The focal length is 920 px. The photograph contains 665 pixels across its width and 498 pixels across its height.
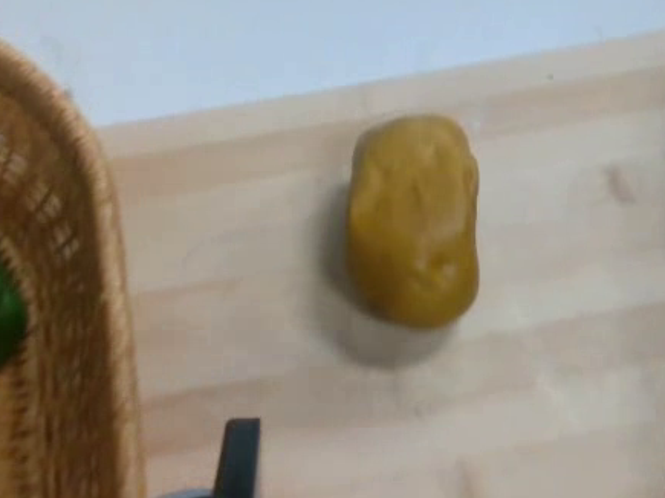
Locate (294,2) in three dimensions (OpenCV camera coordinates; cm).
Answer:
(-2.0, -13.0, 49.1)

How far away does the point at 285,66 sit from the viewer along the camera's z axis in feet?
1.537

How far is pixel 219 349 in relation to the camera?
1.262 ft

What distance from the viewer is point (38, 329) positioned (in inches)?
14.86

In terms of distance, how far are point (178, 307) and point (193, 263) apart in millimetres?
23

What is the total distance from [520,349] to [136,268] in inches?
6.62

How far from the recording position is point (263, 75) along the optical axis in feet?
1.527

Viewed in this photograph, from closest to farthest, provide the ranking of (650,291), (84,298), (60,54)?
(84,298) < (650,291) < (60,54)

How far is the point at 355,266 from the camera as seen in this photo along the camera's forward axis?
36.9 centimetres

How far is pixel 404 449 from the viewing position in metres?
0.364

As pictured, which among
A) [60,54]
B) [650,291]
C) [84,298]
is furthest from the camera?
[60,54]

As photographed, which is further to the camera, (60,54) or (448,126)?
(60,54)

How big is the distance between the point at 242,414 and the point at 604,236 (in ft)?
0.584

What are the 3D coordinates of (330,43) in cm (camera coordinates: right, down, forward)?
(-0.1, -10.5, 47.6)

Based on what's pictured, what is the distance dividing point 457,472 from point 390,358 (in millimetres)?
54

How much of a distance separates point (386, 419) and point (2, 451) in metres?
0.150

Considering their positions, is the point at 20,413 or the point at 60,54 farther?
the point at 60,54

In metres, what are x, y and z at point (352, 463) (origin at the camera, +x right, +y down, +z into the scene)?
(0.008, 0.085, 0.361)

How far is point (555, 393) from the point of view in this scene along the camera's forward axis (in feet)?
1.235

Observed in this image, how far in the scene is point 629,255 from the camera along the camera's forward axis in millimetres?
409

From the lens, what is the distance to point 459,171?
0.372 meters

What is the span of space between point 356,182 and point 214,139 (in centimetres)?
9.6

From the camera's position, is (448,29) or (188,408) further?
(448,29)
